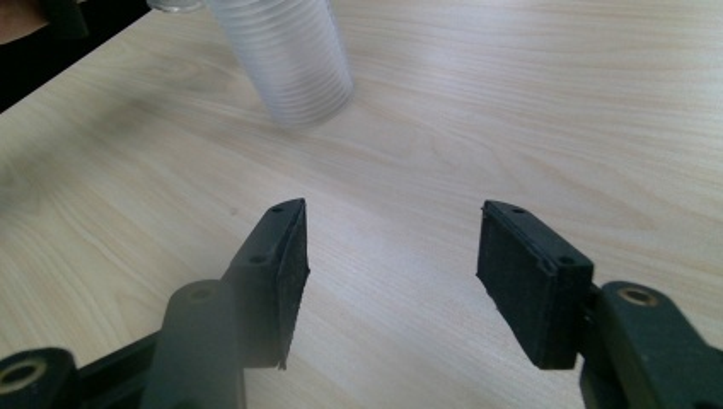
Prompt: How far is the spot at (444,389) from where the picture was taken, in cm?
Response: 14.7

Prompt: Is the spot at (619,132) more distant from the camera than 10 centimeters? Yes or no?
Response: Yes.

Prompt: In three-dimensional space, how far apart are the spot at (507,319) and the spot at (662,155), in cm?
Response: 15.7

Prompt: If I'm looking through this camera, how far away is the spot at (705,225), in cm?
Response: 15.8

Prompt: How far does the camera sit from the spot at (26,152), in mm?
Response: 361

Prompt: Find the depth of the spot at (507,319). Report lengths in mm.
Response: 89

